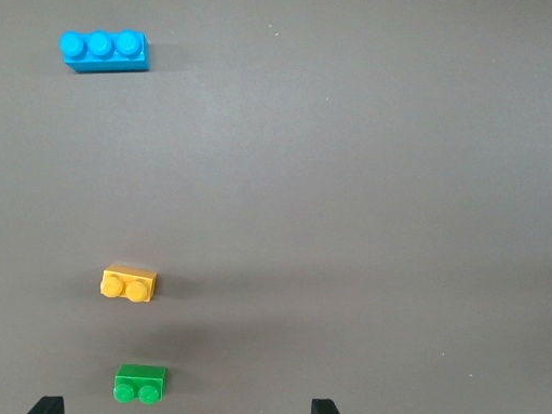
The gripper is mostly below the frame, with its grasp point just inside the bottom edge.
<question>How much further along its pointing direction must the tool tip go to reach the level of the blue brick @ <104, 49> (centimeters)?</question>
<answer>Approximately 33.2 cm</answer>
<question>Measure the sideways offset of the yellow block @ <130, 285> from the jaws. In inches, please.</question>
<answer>3.8 in to the left</answer>
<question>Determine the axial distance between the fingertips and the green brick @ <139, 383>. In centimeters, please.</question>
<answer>Approximately 37.1 cm</answer>
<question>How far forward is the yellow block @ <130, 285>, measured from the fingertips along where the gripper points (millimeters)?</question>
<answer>Approximately 348 mm</answer>
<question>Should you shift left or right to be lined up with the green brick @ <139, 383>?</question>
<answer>Left</answer>
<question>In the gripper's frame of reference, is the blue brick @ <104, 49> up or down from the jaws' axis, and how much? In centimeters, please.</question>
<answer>26.2 cm up</answer>
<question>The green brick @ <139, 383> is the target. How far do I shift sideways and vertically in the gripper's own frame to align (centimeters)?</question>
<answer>9.0 cm to the left / 14.5 cm down</answer>
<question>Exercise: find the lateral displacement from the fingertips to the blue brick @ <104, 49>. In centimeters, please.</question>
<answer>11.7 cm to the left</answer>
